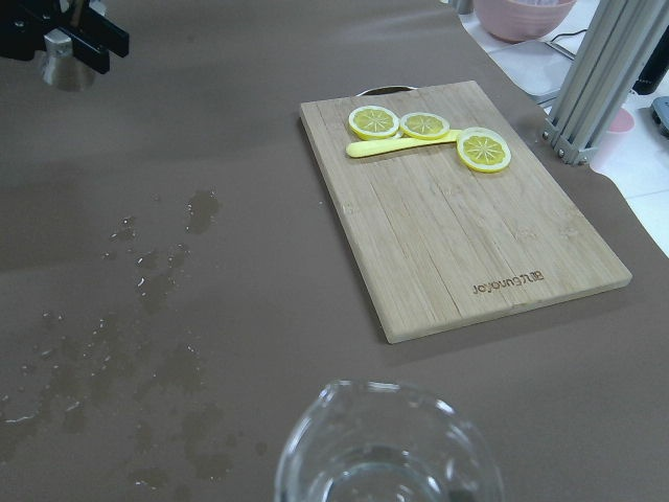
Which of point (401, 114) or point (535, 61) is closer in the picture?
point (401, 114)

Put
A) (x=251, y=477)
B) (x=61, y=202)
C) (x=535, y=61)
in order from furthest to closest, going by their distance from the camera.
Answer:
(x=535, y=61)
(x=61, y=202)
(x=251, y=477)

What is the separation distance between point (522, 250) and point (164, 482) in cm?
35.8

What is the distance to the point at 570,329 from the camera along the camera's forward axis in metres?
0.425

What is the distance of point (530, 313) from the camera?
43.4 centimetres

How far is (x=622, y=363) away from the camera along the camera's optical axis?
0.407 metres

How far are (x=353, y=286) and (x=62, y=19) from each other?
1.009ft

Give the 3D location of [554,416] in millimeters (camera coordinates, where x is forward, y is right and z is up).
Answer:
(376, 170, -130)

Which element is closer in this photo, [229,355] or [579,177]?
[229,355]

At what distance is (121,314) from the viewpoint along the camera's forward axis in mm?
416

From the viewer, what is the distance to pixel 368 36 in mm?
737

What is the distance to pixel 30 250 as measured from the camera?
0.454m

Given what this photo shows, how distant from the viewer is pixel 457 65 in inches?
27.32

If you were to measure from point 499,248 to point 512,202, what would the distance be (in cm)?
6.8

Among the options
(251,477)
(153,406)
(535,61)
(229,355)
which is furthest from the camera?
(535,61)

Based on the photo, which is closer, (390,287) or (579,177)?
(390,287)

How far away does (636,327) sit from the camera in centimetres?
42.9

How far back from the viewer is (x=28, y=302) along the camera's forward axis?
0.418 meters

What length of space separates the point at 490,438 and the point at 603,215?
0.918 ft

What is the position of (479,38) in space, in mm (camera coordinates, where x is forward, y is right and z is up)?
(950, 282, 416)

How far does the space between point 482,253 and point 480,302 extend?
5.6 centimetres

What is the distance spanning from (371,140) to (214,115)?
0.202 metres

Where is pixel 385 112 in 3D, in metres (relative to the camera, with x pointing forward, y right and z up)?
(0.573, 0.059, 0.162)
